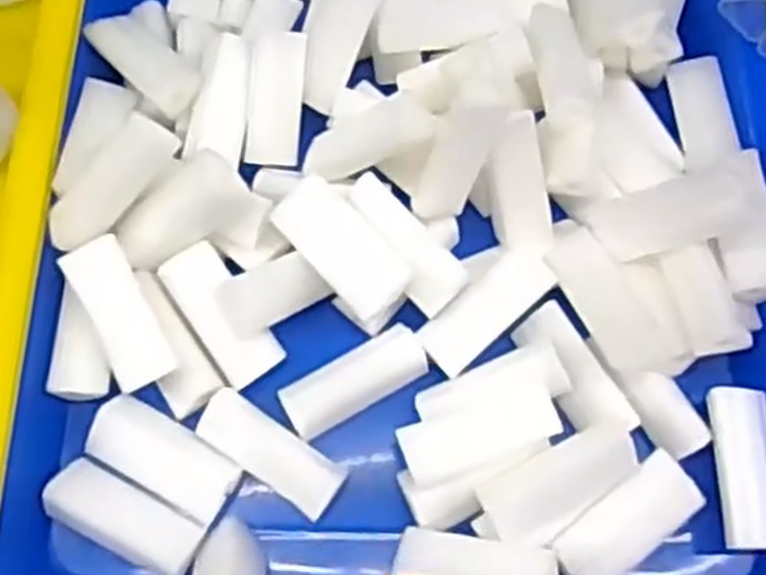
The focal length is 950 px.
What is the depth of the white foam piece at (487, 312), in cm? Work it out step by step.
Opposite edges: (431, 359), (544, 253)
Physical size ~ 4.9 cm
Size in pixels = sqrt((544 - 431)**2 + (359 - 253)**2) = 155 px
Distance from the camera = focal length * physical size / size in pixels = 950 * 4.9 / 155 = 30.0 cm
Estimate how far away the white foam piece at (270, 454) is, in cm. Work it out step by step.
Opposite edges: (205, 405), (334, 499)
Physical size ~ 4.8 cm
Size in pixels = sqrt((334 - 205)**2 + (499 - 405)**2) = 160 px
Distance from the camera = focal length * physical size / size in pixels = 950 * 4.8 / 160 = 28.5 cm
